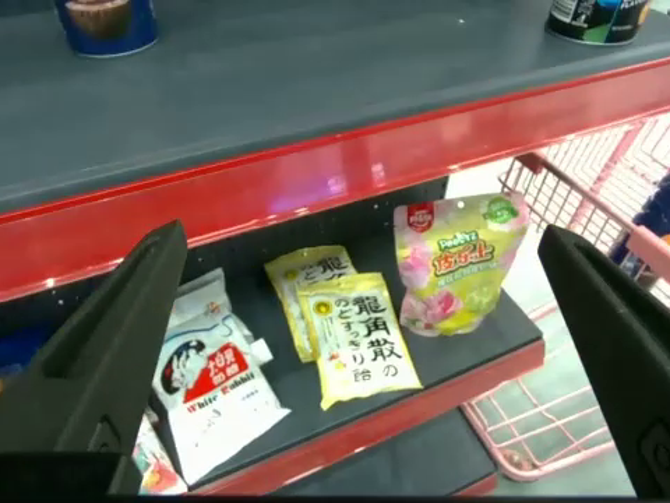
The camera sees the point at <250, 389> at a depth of 561 mm.
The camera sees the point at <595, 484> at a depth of 1016 mm.
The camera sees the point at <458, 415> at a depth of 984 mm.
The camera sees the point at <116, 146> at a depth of 246 mm.
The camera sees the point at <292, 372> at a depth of 606 mm.
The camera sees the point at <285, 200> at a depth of 259 mm.
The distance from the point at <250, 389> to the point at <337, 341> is 128 mm.
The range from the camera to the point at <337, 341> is 612 mm.
